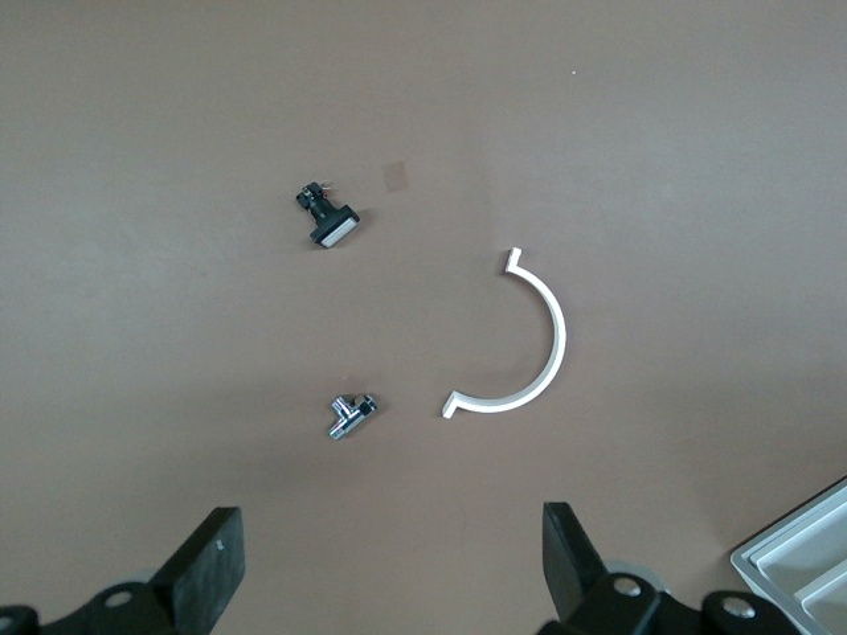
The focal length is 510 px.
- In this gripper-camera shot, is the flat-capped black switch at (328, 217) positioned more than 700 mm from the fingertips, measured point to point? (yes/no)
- No
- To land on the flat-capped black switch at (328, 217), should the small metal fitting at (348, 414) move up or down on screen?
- Up
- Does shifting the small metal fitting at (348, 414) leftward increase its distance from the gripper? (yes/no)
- Yes
